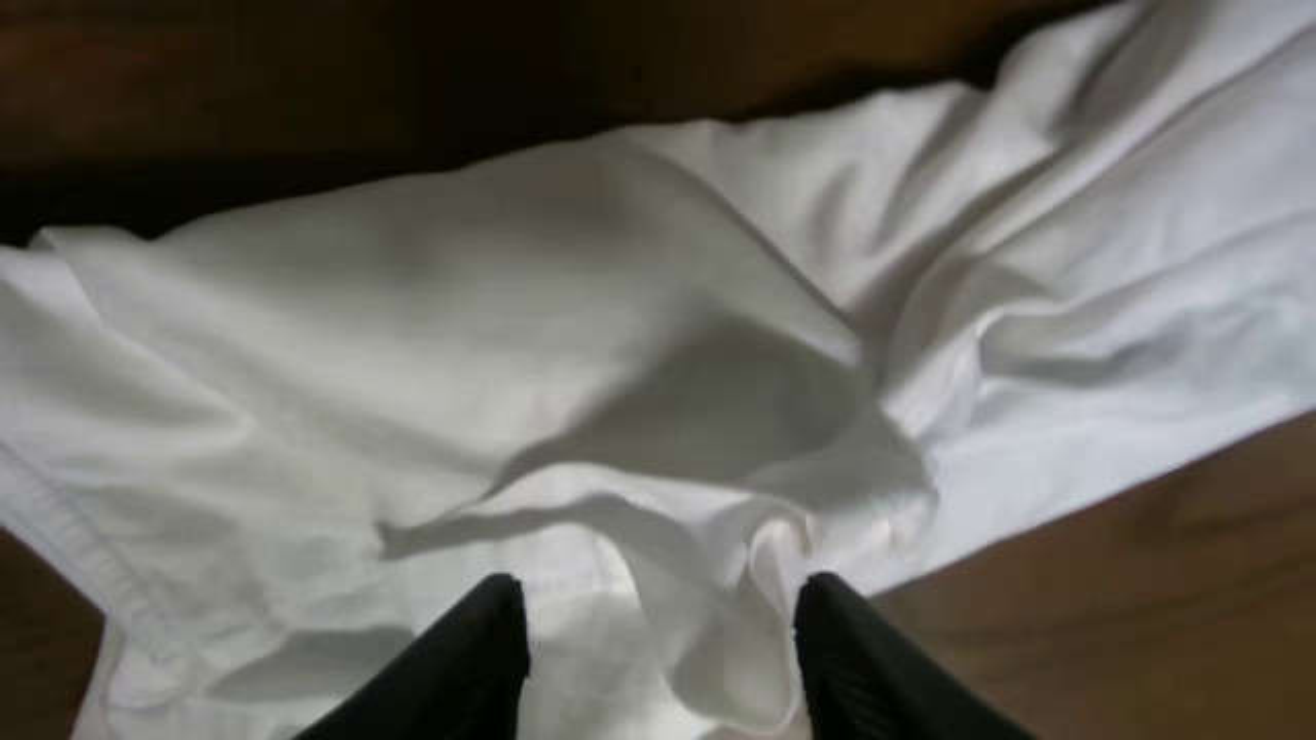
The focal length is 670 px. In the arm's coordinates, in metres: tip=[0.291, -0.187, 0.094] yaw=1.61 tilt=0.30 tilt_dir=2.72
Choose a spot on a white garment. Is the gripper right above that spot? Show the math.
White garment: pixel (665, 366)
Spot straight below the gripper: (619, 455)
Gap right in the picture ~ 0.012 m
Gap up in the picture ~ 0.020 m
Picture right, in the arm's axes = (cos(yaw), sin(yaw)) = (cos(1.61), sin(1.61)) = (-0.039, 0.999)
Picture up, in the arm's axes = (-sin(yaw), cos(yaw)) = (-0.999, -0.039)
Move = gap right * picture right + gap up * picture up = 0.012 * (-0.039, 0.999) + 0.020 * (-0.999, -0.039) = (-0.020, 0.011) m
Target = tip + move = (0.291, -0.187) + (-0.020, 0.011) = (0.271, -0.176) m
Distance to move = sqrt((-0.020)**2 + 0.011**2) = 0.023 m
Lined up (within 0.02 m)? 0.023 >= 0.02, so no
